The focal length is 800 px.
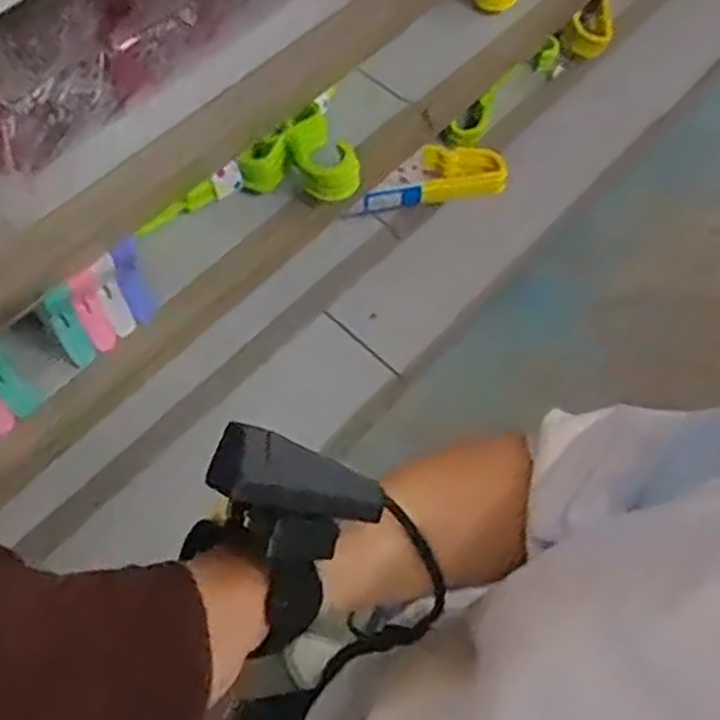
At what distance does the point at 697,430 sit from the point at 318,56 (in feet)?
1.839

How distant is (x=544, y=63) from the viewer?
1328mm

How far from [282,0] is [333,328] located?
2.861ft

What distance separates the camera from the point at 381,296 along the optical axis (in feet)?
6.897

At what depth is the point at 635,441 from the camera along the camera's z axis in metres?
0.372

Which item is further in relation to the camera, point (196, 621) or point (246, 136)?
point (246, 136)

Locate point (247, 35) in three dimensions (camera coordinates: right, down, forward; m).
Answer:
(-0.096, -0.277, 0.662)

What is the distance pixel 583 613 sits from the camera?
1.029 ft

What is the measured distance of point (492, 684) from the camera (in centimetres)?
33.5

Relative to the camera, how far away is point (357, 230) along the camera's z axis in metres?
1.150

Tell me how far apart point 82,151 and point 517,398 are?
5.699 feet

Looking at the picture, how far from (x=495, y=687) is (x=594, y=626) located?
0.056 meters

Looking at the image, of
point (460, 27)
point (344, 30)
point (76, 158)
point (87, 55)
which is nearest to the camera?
point (87, 55)

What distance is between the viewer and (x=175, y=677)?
284 millimetres

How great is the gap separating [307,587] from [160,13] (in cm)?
42.2

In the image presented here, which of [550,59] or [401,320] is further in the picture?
[401,320]

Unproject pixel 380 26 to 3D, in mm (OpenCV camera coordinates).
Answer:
(19, -314, 741)

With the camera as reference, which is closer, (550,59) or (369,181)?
(369,181)

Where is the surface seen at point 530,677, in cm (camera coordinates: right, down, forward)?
(6.2, 11.6, 31.1)

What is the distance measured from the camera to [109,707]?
0.265 meters

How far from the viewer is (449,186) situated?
45.61 inches

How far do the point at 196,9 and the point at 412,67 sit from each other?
72.7cm

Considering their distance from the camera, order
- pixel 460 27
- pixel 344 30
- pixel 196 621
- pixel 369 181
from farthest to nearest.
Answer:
pixel 460 27 → pixel 369 181 → pixel 344 30 → pixel 196 621
